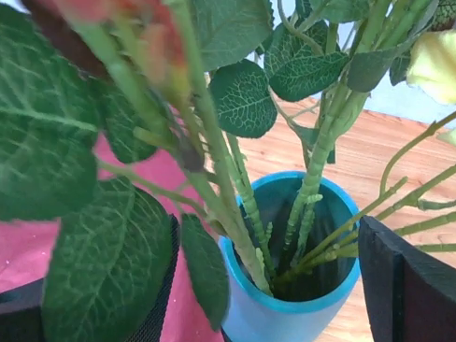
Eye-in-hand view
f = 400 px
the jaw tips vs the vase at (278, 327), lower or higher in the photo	higher
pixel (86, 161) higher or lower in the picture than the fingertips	higher
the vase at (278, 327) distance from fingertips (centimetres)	8.5
